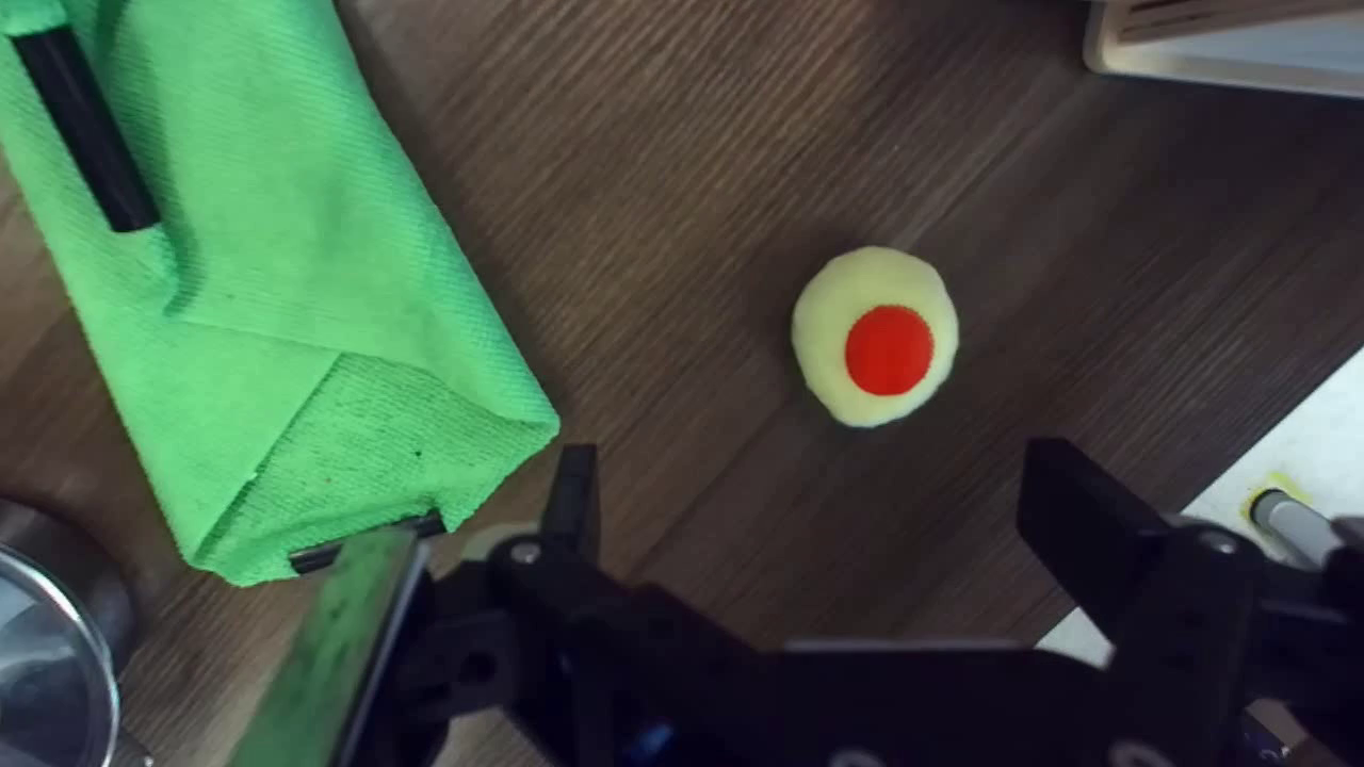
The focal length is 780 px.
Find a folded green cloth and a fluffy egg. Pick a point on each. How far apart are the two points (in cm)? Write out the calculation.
Folded green cloth: at (276, 267), depth ≈ 21.7 cm
Fluffy egg: at (873, 336), depth ≈ 23.6 cm
Offset across the image ≈ 17.1 cm
Depth offset = 23.6 - 21.7 = 1.9 cm
Total distance = sqrt(offset across the image^2 + depth offset^2) = sqrt(17.1^2 + 1.9^2) = 17.2 cm
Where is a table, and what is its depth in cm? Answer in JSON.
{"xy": [682, 321], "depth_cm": 25.6}
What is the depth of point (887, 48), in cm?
23.7
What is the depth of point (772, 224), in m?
0.250
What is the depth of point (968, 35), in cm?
23.9
